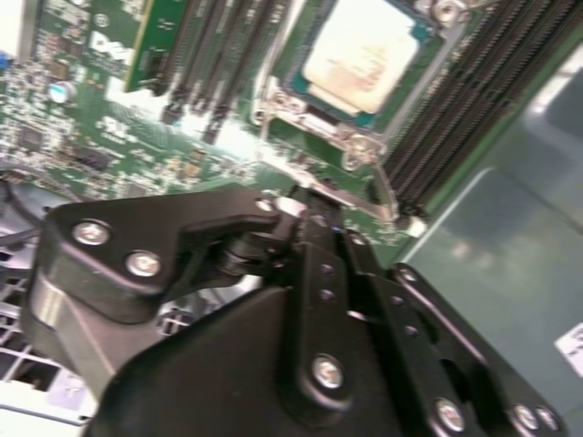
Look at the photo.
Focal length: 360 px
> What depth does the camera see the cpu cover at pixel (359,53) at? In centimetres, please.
About 16.3 centimetres from the camera.
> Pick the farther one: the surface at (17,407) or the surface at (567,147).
The surface at (17,407) lies farther out.
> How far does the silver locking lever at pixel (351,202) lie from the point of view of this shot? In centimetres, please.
That's 15.4 centimetres.
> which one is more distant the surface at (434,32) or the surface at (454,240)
The surface at (454,240) sits farther back.
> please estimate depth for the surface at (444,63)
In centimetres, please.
Somewhere near 17.2 centimetres.
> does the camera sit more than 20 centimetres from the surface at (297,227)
no
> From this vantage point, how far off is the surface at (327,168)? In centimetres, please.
Maybe 20.2 centimetres.
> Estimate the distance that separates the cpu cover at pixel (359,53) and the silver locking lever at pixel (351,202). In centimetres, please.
Somewhere around 6.9 centimetres.
